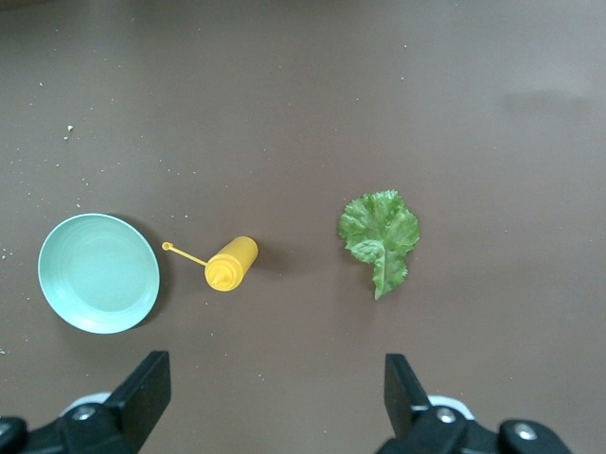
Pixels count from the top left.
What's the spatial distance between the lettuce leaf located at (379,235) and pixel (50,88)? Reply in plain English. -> In the real scene, the lettuce leaf located at (379,235) and pixel (50,88) are separated by 56.2 cm, point to point.
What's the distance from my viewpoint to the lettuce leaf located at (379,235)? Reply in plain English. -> The camera is separated from the lettuce leaf located at (379,235) by 57.0 cm.
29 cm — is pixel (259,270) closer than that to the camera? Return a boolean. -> False
